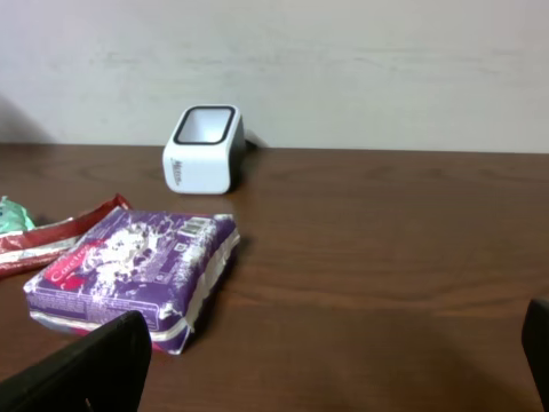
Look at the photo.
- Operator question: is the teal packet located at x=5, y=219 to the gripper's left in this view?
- Yes.
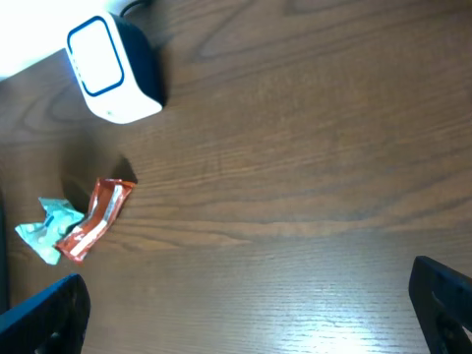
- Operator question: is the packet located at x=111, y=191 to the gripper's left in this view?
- Yes.
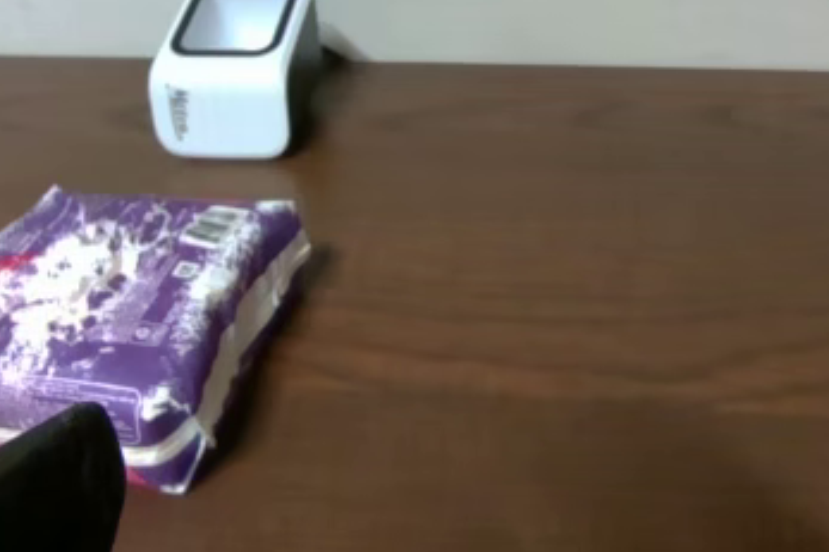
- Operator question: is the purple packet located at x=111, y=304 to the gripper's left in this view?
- Yes.
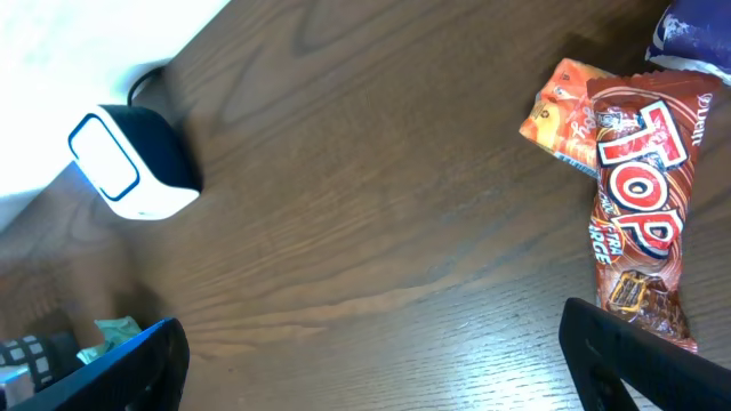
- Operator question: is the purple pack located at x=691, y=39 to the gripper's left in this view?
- No.
